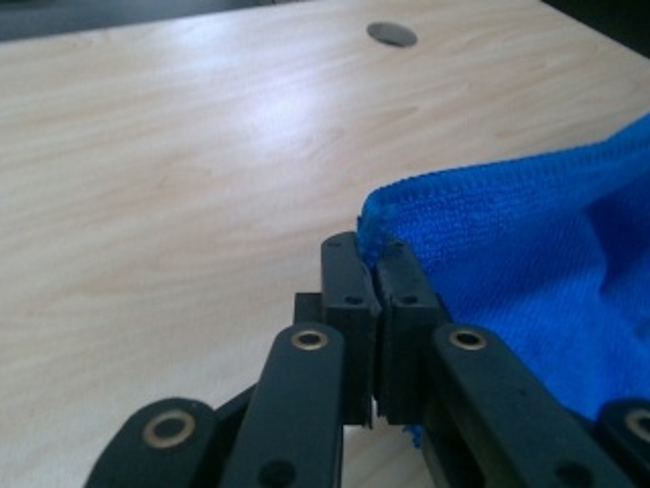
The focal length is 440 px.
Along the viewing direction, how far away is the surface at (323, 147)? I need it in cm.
29.3 centimetres
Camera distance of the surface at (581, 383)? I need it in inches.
7.8 inches
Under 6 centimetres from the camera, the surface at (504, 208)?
nope
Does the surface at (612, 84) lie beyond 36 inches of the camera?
nope
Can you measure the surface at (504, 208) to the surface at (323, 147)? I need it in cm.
19.0 centimetres
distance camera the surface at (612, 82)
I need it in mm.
423 millimetres
